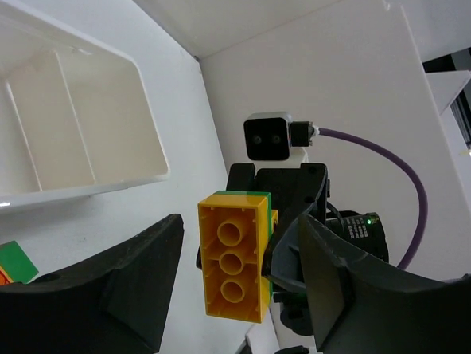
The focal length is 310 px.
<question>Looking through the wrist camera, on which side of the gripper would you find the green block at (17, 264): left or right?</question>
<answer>left</answer>
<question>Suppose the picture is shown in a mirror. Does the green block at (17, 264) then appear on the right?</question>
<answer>yes</answer>
